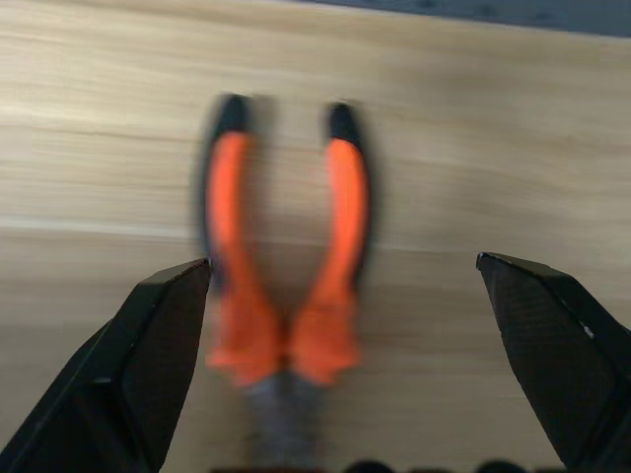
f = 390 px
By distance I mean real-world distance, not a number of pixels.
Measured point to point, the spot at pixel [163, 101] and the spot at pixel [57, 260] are 7 cm apart.
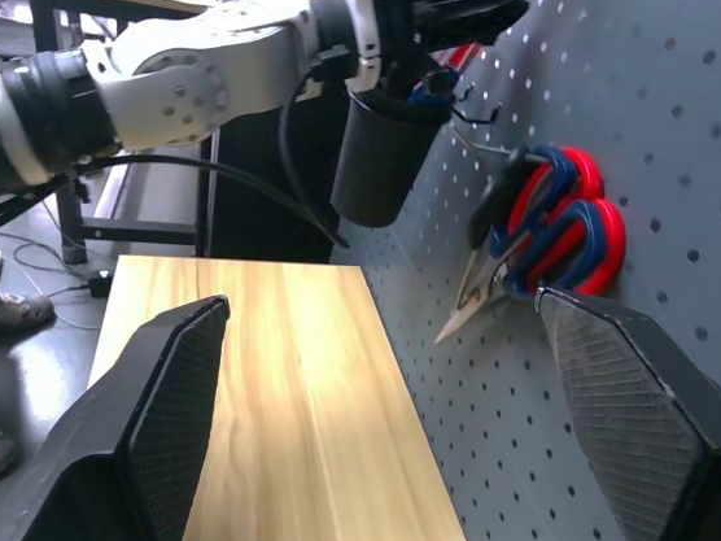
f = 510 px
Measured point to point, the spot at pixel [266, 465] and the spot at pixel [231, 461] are 3 cm apart.
